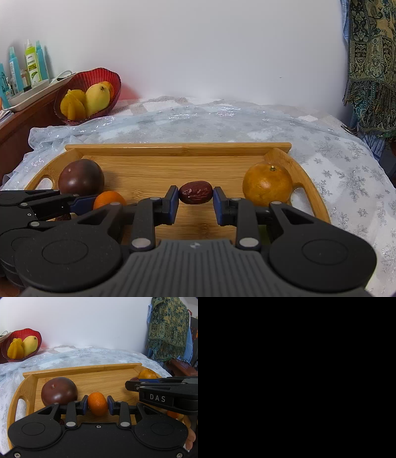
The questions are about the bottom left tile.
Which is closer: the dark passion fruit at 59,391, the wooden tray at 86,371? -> dark passion fruit
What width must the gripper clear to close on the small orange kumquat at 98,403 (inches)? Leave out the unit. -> 1.1
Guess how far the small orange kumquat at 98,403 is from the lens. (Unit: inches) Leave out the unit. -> 4.9
